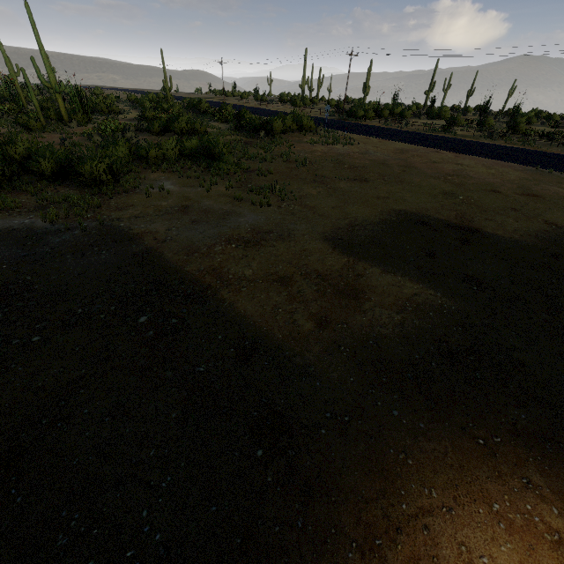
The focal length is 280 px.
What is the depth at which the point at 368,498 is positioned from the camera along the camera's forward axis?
366 cm

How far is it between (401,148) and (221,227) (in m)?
20.5

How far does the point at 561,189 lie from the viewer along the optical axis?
1545cm

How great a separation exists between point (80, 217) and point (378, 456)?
12924 millimetres

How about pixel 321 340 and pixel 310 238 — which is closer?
pixel 321 340

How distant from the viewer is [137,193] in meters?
13.9

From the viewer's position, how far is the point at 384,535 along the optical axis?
336 centimetres

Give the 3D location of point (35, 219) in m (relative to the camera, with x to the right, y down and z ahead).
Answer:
(-9.55, -2.41, 10.93)

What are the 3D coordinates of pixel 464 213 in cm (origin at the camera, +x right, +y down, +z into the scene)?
(804, -300, 1241)

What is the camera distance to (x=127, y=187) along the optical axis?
1398 cm

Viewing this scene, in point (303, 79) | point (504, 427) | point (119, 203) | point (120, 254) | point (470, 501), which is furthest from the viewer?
point (303, 79)

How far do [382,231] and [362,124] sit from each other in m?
33.4

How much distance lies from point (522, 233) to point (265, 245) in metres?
9.83

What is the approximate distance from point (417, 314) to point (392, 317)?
64cm

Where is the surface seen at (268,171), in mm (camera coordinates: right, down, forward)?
(-831, -6728, 17156)

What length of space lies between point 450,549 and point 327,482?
1483 millimetres

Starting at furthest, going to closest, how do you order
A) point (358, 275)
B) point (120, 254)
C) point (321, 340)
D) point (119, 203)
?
point (119, 203) > point (120, 254) > point (358, 275) > point (321, 340)

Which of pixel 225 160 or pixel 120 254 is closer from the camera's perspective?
pixel 120 254

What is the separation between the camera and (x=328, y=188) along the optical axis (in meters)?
15.1

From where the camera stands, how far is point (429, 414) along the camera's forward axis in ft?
15.4

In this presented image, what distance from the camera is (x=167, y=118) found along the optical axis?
30547 mm

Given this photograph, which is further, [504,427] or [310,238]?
[310,238]

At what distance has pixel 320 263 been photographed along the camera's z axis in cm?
862
